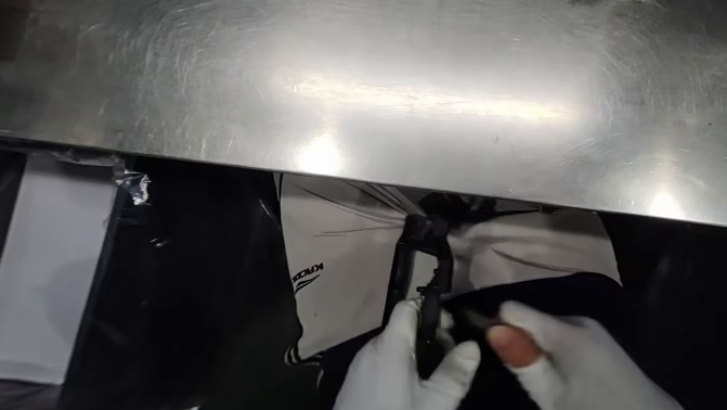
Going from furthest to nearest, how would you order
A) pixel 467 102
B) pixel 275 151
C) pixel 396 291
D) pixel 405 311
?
1. pixel 396 291
2. pixel 405 311
3. pixel 275 151
4. pixel 467 102

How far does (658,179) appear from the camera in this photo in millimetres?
212

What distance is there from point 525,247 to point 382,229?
0.546 ft

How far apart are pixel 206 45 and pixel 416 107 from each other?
16.1cm

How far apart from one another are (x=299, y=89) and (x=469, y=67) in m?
0.123

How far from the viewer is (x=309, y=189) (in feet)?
1.480

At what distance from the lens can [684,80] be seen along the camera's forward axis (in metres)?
0.192

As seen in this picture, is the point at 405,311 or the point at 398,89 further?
the point at 405,311

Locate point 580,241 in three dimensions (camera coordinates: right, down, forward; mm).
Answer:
(266, 63, 414)

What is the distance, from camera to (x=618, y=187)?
220 millimetres

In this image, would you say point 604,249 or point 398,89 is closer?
point 398,89

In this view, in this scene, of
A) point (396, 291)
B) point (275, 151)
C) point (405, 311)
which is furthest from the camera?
point (396, 291)

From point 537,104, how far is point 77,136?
323 mm

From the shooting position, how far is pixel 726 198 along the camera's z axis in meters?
0.207

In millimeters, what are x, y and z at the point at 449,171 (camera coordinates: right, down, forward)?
(59, -30, 241)

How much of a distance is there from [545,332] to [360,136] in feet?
0.693

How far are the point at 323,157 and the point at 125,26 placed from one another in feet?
0.617

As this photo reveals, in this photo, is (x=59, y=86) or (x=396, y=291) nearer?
(x=59, y=86)

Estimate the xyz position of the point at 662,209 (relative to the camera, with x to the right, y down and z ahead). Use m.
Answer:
(0.210, 0.008, 0.218)

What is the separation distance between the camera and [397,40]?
0.756ft

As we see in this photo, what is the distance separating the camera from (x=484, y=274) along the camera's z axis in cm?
38.3

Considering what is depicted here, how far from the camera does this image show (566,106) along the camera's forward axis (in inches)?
8.39

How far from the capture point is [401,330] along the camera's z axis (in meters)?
0.298
